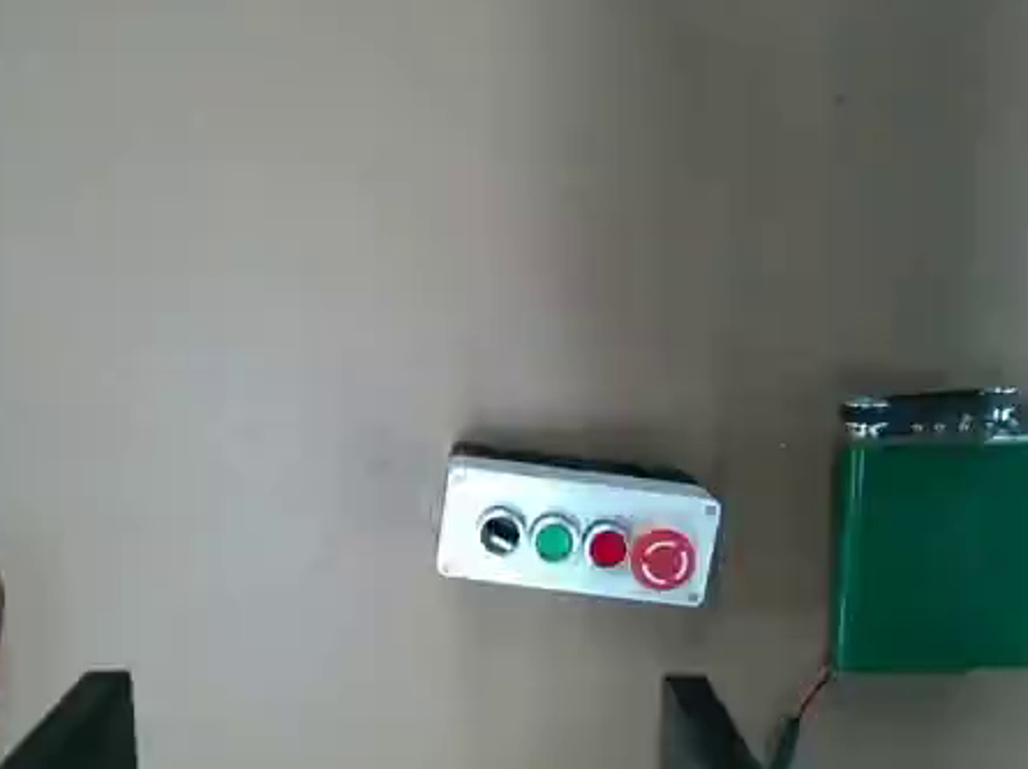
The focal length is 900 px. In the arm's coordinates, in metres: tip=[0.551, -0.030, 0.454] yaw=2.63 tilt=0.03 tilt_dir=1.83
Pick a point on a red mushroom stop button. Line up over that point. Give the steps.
Red mushroom stop button: pixel (661, 553)
Going straight down, the gripper lands at: (436, 373)
Offset right in the picture ≈ 0.136 m
Offset up in the picture ≈ -0.101 m
Picture right, in the arm's axes = (cos(yaw), sin(yaw)) = (cos(2.63), sin(2.63)) = (-0.872, 0.490)
Picture up, in the arm's axes = (-sin(yaw), cos(yaw)) = (-0.490, -0.872)
Move = offset right * picture right + offset up * picture up = 0.136 * (-0.872, 0.490) + (-0.101) * (-0.490, -0.872) = (-0.069, 0.155) m
Goal = tip + move = (0.551, -0.030) + (-0.069, 0.155) = (0.482, 0.125) m
Distance to move = sqrt((-0.069)^2 + 0.155^2) = 0.170 m
Already lined up (within 0.02 m)? 0.170 >= 0.02, so no
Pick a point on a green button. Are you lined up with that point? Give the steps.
Green button: pixel (553, 536)
Going straight down, the gripper lands at: (436, 373)
Offset right in the picture ≈ 0.071 m
Offset up in the picture ≈ -0.092 m
Picture right, in the arm's axes = (cos(yaw), sin(yaw)) = (cos(2.63), sin(2.63)) = (-0.872, 0.490)
Picture up, in the arm's axes = (-sin(yaw), cos(yaw)) = (-0.490, -0.872)
Move = offset right * picture right + offset up * picture up = 0.071 * (-0.872, 0.490) + (-0.092) * (-0.490, -0.872) = (-0.017, 0.115) m
Goal = tip + move = (0.551, -0.030) + (-0.017, 0.115) = (0.534, 0.085) m
Distance to move = sqrt((-0.017)^2 + 0.115^2) = 0.116 m
Lined up (within 0.02 m)? 0.116 >= 0.02, so no
